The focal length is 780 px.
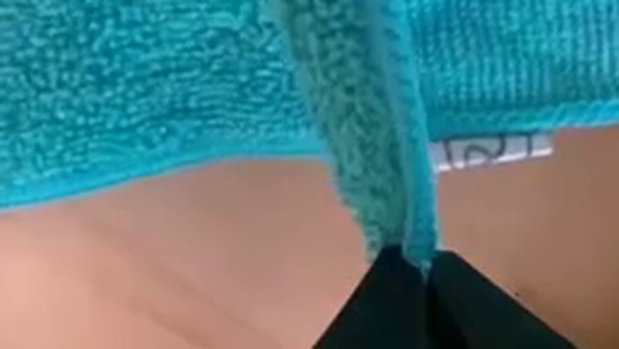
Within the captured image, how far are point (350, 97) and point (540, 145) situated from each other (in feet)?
0.115

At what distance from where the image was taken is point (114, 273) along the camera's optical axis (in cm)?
16.7

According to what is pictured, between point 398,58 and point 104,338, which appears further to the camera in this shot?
point 104,338

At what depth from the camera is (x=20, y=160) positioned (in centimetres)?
14.7

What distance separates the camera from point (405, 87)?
125 millimetres

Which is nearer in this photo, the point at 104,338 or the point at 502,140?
the point at 502,140

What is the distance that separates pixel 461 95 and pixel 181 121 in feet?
0.164

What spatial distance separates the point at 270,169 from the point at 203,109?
0.018 meters

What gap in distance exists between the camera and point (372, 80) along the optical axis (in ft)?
0.410

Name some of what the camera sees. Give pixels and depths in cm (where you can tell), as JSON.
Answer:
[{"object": "teal towel", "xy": [391, 200]}, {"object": "small white label", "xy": [494, 152], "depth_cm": 13.6}]

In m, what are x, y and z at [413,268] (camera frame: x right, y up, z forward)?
(0.013, -0.011, 0.096)

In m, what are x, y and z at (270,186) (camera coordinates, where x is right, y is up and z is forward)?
(-0.007, -0.002, 0.151)

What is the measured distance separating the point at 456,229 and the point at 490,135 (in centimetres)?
2.4

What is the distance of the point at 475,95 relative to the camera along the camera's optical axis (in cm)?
13.1

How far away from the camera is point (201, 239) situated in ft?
0.523

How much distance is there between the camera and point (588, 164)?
139 millimetres

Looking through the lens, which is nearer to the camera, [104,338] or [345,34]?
[345,34]

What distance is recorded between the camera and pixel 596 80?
0.128 meters
